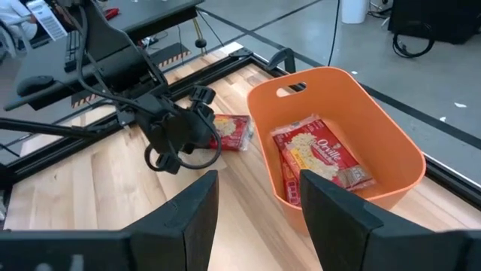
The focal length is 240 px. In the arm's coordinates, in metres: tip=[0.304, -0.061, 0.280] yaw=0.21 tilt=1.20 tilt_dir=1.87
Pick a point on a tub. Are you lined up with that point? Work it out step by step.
Tub: at (391, 150)
Spot straight below the gripper: below the image
Error right in the image ≈ 0.163 m
Error up in the image ≈ 0.172 m
Image right, in the arm's axes = (cos(yaw), sin(yaw)) = (cos(0.21), sin(0.21)) = (0.978, 0.208)
Image up, in the arm's axes = (-sin(yaw), cos(yaw)) = (-0.208, 0.978)
Move = error right * image right + error up * image up = 0.163 * (0.978, 0.208) + 0.172 * (-0.208, 0.978) = (0.124, 0.202) m
Goal = tip + move = (0.304, -0.061) + (0.124, 0.202) = (0.428, 0.141) m
Distance to move = sqrt(0.124^2 + 0.202^2) = 0.237 m
Lined up (within 0.02 m)? 0.237 >= 0.02, so no
